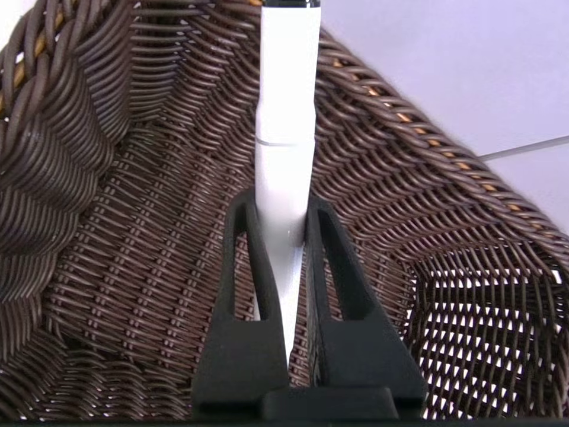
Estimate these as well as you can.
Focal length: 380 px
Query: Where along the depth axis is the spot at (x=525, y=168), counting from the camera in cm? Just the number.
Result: 19.9
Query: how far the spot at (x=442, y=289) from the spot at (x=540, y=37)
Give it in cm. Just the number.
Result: 18.3
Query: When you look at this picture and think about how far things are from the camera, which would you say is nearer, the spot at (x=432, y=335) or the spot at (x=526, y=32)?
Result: spot at (x=526, y=32)
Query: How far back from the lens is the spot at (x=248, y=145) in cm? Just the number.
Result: 21.6
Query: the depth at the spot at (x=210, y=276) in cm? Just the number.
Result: 22.0
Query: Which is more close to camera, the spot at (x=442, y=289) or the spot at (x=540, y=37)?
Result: spot at (x=540, y=37)
